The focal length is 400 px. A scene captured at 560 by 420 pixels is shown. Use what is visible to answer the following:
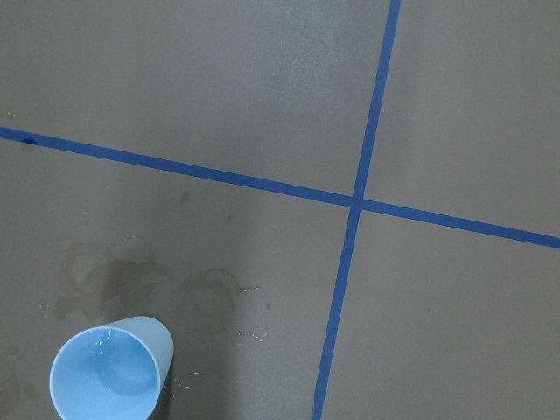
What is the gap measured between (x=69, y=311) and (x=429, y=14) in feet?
1.405

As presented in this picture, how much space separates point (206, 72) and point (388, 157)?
18.5 cm

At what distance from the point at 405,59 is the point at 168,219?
26.4 cm

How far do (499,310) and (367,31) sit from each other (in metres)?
0.285

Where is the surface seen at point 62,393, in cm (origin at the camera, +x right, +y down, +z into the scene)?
(-15.4, 13.1, 28.5)

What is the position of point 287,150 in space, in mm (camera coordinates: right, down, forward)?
(7, -53, 370)

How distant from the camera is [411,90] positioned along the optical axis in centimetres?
37.4

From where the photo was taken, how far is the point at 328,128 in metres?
0.372

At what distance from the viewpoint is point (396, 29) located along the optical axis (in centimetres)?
37.6

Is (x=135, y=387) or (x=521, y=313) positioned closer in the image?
(x=135, y=387)

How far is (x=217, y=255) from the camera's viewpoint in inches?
14.40

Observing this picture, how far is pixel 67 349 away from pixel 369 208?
10.49 inches

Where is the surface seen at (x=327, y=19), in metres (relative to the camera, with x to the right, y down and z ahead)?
(0.044, -0.176, 0.375)

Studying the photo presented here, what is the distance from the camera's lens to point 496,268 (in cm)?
37.0

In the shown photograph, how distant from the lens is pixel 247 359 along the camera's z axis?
363 mm

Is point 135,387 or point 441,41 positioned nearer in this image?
point 135,387

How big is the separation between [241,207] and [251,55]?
14.1 centimetres

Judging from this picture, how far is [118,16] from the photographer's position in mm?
372

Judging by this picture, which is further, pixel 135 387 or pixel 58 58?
pixel 58 58

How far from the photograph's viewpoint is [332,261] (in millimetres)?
368

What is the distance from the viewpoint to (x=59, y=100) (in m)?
0.368
